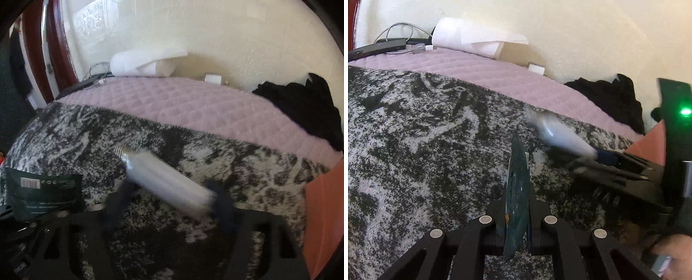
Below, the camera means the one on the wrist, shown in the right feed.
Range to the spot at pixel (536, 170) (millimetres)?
~139 millimetres.
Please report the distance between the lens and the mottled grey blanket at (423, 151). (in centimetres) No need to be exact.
~10 centimetres.
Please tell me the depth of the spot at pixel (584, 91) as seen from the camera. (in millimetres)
~387 millimetres.
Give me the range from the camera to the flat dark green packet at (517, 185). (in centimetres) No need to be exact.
~9 centimetres.
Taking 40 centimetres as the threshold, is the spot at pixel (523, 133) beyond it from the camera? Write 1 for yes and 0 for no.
0
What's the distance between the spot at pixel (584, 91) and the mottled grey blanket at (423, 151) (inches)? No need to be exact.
~17 inches.
